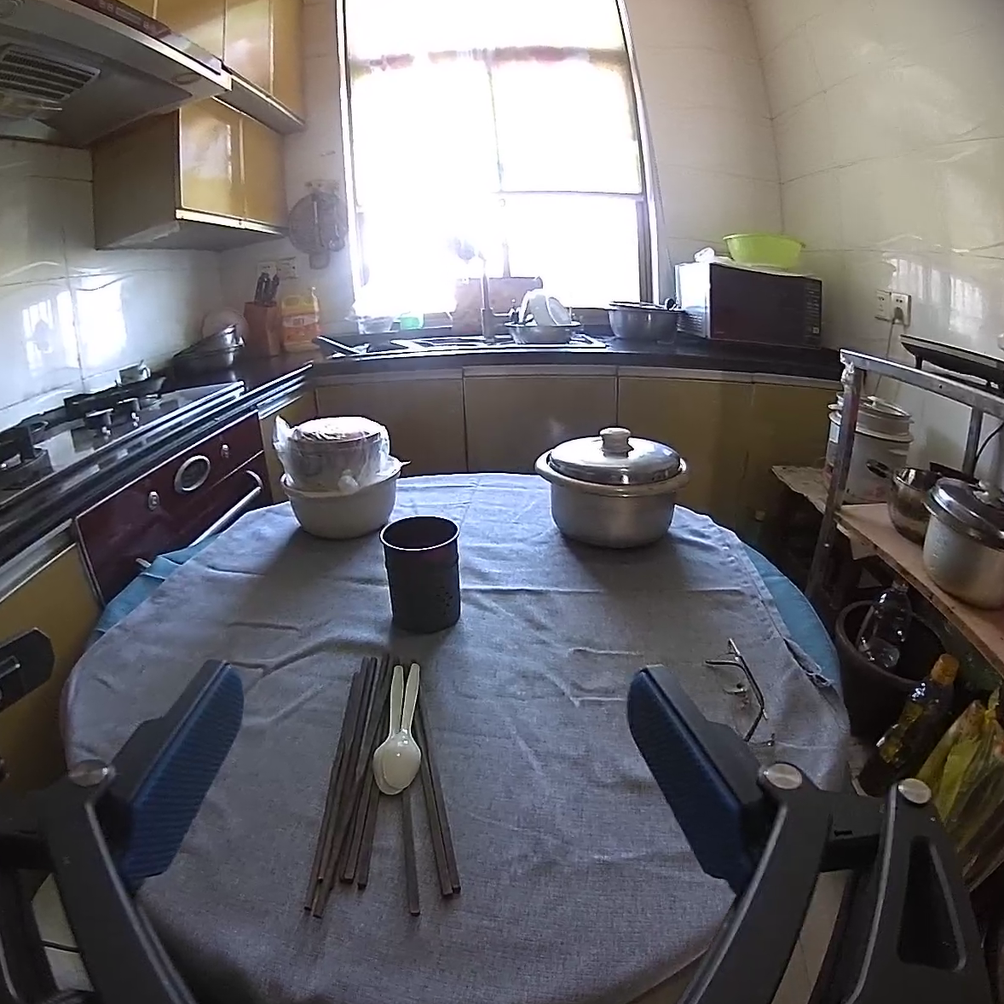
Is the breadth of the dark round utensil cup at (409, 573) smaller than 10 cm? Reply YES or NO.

YES

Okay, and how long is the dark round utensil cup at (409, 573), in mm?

125 mm

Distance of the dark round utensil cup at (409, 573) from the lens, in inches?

20.5 in

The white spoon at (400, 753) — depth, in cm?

37.6 cm

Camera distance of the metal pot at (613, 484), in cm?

63.1 cm

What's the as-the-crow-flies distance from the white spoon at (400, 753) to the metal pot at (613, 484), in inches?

16.7 in

